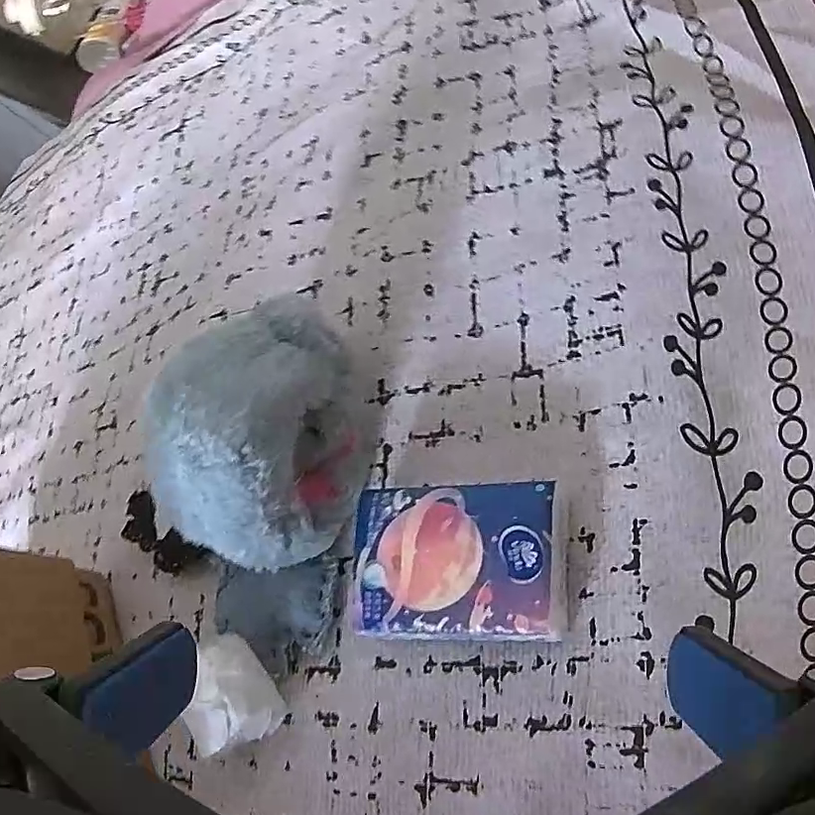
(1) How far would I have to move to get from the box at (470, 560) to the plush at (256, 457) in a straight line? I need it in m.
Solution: 0.076
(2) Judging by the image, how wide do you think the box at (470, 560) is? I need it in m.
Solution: 0.050
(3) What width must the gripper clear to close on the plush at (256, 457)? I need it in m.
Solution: 0.082
